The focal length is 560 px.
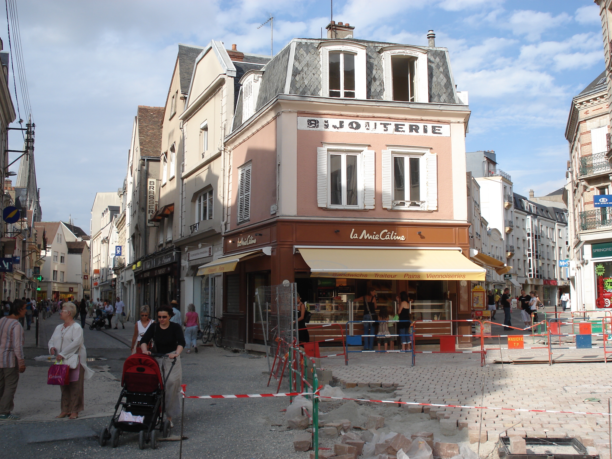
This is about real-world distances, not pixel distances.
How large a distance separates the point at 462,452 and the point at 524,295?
20.9m

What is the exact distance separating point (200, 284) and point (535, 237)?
2179 inches

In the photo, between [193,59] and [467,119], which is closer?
[467,119]

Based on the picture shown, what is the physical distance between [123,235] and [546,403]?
4454 cm

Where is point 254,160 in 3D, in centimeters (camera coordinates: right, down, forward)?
(-165, -220, 1798)

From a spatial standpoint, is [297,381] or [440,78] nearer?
[297,381]

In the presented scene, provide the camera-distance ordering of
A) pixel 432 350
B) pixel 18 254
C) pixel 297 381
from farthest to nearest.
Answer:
pixel 18 254 → pixel 432 350 → pixel 297 381

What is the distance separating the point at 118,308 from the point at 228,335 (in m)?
12.9

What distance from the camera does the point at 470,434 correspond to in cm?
618

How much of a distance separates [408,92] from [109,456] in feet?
46.3

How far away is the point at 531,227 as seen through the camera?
6800cm

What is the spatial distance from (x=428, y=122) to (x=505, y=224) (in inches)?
1890

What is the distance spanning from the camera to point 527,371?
36.7ft

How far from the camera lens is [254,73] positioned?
19172 mm

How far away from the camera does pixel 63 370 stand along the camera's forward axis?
7527 millimetres

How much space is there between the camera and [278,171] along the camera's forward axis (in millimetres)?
16016

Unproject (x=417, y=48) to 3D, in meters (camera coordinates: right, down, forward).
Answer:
(3.39, -5.48, 17.11)

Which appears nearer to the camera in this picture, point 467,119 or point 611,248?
point 467,119

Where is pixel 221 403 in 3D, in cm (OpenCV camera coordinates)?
(-133, 274, 890)

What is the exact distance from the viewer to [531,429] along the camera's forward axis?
637cm

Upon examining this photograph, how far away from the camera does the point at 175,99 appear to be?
92.0 feet

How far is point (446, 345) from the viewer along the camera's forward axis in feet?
48.4

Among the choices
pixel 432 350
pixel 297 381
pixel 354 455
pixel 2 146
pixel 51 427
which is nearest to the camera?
pixel 354 455
